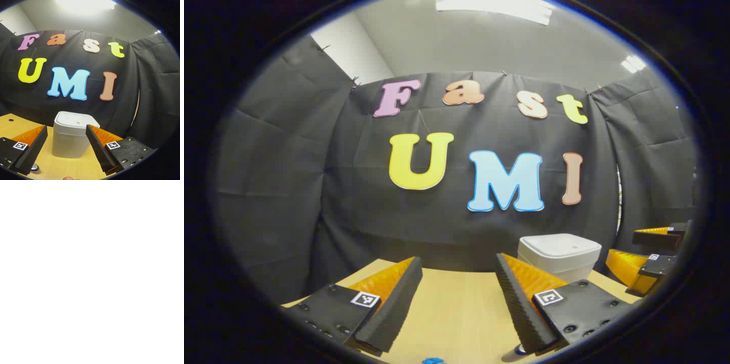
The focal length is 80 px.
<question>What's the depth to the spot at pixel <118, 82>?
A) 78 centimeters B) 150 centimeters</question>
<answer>A</answer>
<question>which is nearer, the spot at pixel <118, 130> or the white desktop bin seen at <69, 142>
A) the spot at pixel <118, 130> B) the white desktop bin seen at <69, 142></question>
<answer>B</answer>
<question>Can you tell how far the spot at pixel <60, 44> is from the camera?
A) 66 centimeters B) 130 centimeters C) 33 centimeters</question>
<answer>A</answer>
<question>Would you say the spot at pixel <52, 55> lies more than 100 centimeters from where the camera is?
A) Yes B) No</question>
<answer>B</answer>
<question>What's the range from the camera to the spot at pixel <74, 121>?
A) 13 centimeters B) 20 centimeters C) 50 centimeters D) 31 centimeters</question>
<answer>D</answer>
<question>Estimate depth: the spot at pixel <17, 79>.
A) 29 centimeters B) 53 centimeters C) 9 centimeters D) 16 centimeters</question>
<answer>B</answer>
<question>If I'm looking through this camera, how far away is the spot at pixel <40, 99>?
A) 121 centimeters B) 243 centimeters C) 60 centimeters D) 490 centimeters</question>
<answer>C</answer>
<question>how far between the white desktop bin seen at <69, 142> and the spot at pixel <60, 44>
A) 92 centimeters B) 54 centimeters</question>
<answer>A</answer>
